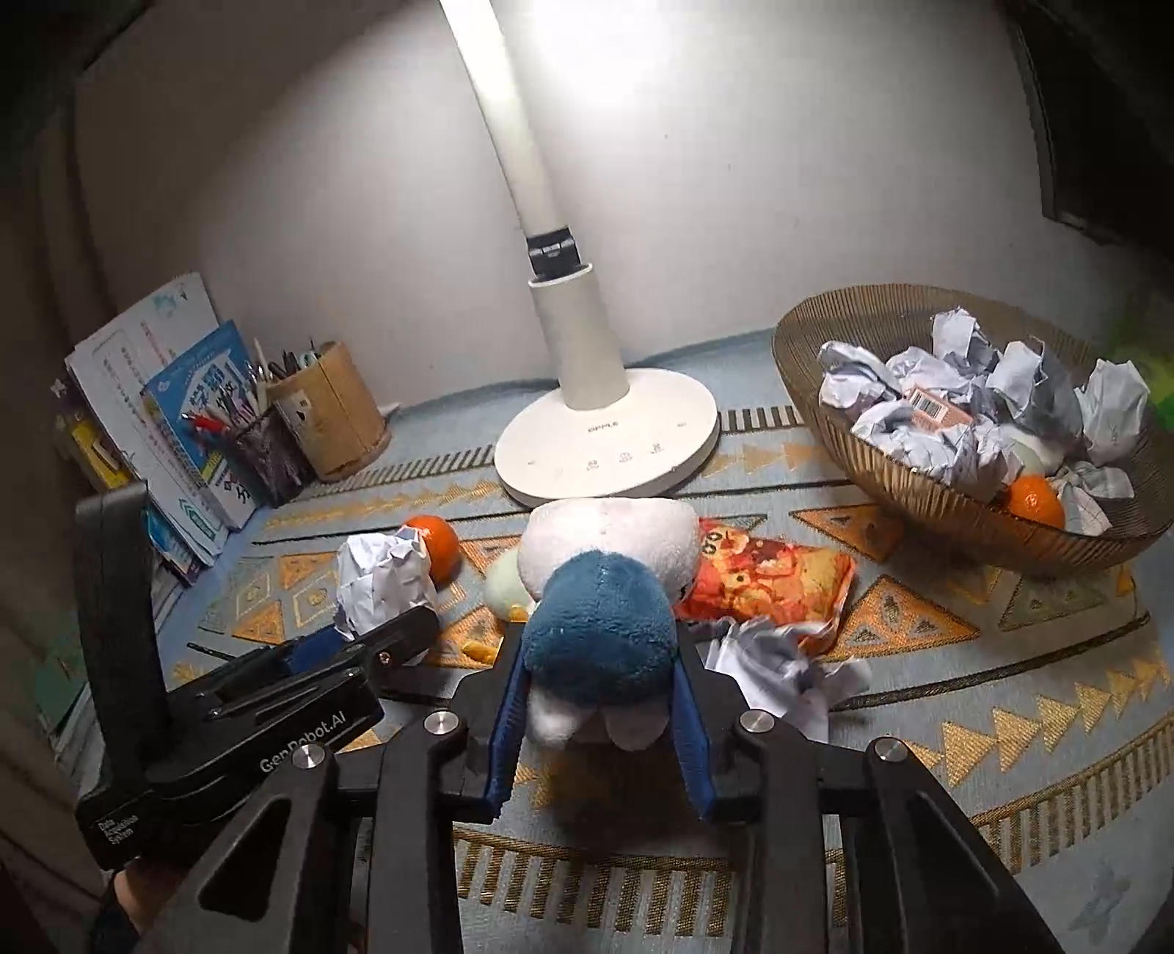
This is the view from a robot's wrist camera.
closer to viewer the plush toy at column 605, row 568 vs the brown ribbed bowl:
the plush toy
estimated 3D distance, the brown ribbed bowl at column 886, row 319 to the plush toy at column 605, row 568:
12 inches
